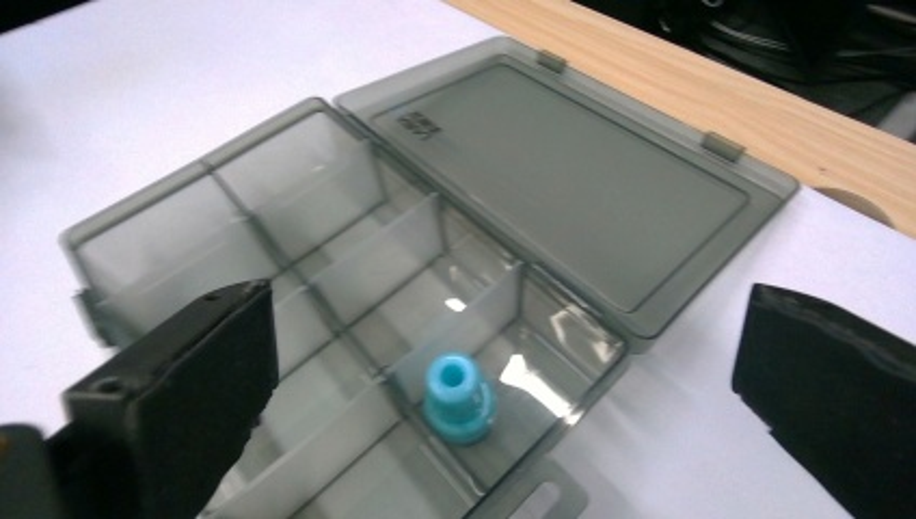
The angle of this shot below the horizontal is 55°.
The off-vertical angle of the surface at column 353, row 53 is 90°.
